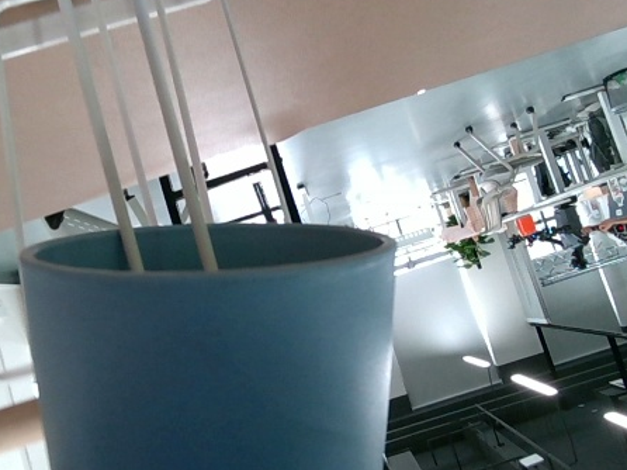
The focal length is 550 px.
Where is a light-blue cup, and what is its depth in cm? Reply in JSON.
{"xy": [214, 403], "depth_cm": 8.5}
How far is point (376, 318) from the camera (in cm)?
9.7
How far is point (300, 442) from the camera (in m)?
0.09
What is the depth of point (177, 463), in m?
0.09
